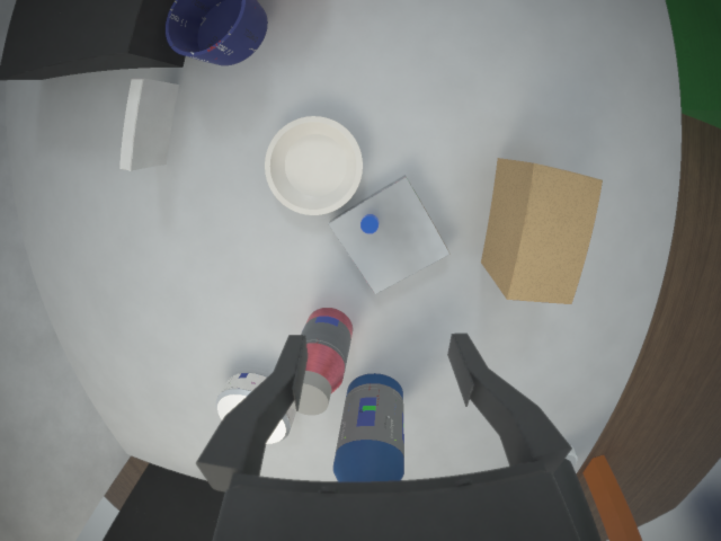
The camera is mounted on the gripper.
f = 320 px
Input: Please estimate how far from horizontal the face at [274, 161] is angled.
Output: Approximately 50 degrees
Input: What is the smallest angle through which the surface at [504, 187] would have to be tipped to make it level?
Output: Approximately 90 degrees
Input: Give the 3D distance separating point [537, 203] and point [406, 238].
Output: Approximately 10 cm
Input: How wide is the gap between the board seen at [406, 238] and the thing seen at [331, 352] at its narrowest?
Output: Approximately 4 cm
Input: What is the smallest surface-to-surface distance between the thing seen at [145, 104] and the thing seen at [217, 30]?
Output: Approximately 3 cm
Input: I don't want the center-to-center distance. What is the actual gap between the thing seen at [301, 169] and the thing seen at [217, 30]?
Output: Approximately 7 cm
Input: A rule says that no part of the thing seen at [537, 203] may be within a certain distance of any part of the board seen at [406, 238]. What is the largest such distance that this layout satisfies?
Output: Approximately 3 cm
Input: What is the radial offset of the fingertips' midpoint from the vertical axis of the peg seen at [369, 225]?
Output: Approximately 3 cm
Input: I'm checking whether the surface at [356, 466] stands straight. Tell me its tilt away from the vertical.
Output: Approximately 30 degrees
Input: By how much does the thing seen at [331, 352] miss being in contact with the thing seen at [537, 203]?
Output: Approximately 12 cm
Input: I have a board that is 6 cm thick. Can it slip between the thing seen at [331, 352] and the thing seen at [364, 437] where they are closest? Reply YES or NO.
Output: NO
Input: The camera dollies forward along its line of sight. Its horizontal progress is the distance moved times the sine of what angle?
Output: Approximately 22 degrees
